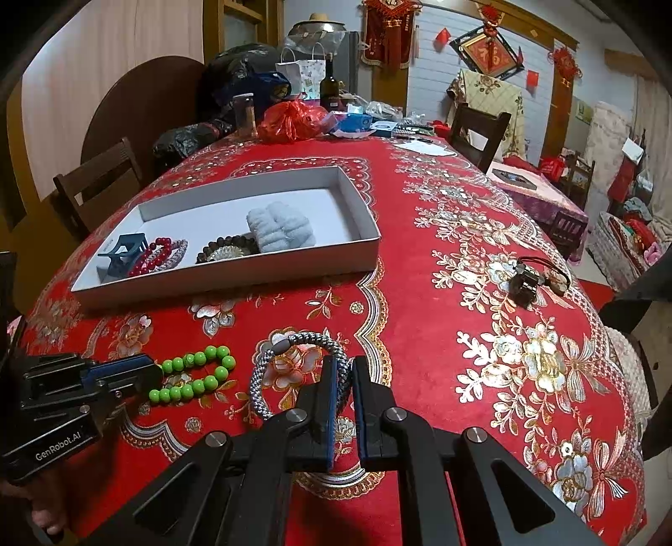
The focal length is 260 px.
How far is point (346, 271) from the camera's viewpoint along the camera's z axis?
0.222m

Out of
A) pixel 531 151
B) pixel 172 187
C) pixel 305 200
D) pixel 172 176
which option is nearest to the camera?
pixel 305 200

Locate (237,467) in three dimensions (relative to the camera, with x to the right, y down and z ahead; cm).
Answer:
(-3.0, 5.0, 6.1)

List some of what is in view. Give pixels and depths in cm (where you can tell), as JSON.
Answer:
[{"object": "dark bottle", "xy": [329, 83], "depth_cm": 73.6}, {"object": "red plastic bag", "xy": [290, 119], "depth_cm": 62.0}, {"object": "glass jar", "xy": [245, 113]}, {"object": "grey braided bangle", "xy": [294, 369]}, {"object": "charm", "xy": [534, 277], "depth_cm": 18.8}, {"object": "gift bag", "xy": [302, 73]}]

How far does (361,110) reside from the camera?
817mm

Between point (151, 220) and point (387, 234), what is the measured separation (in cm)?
37.0

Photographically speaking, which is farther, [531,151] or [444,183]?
[531,151]

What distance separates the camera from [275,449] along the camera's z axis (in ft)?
0.207

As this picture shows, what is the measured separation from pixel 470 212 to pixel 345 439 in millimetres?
338

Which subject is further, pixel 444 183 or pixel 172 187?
pixel 172 187

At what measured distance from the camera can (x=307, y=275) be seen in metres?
0.217

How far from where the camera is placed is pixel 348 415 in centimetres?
14.0

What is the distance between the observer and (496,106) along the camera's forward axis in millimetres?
1751

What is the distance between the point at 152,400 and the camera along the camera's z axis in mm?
132

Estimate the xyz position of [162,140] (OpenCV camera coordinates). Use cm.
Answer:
(-66.7, -60.2, 67.5)

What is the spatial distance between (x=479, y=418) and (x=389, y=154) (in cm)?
57.7

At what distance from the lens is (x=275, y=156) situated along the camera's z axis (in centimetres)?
53.4

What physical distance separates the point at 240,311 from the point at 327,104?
0.961m
